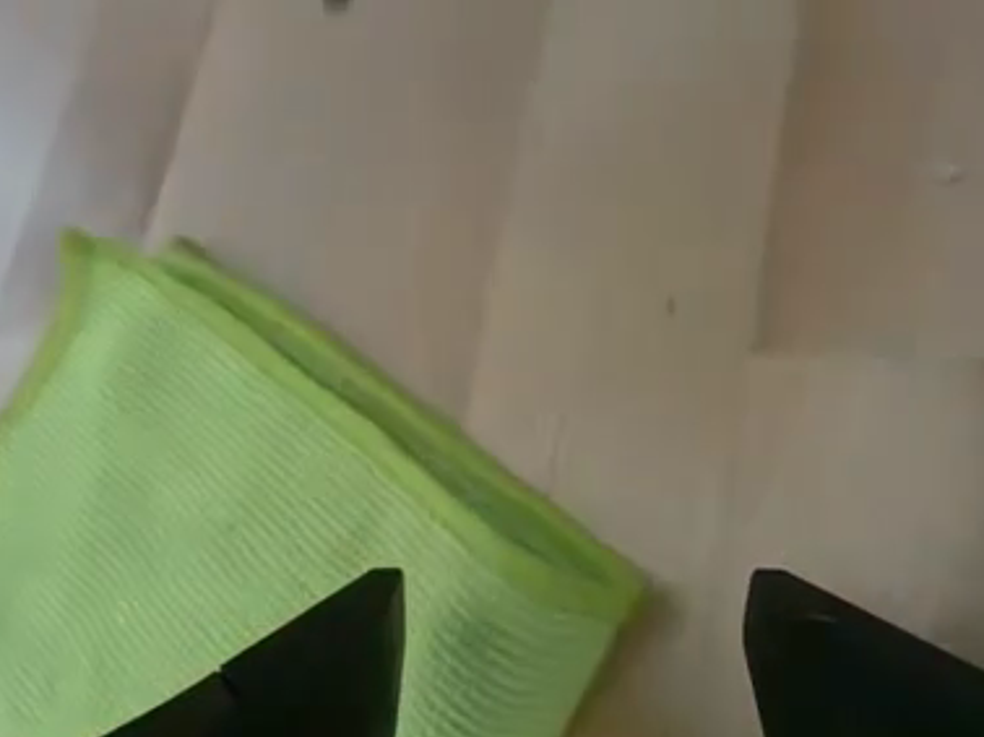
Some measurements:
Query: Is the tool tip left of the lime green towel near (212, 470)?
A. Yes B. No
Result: B
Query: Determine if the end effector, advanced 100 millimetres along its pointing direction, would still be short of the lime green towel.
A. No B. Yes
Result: A
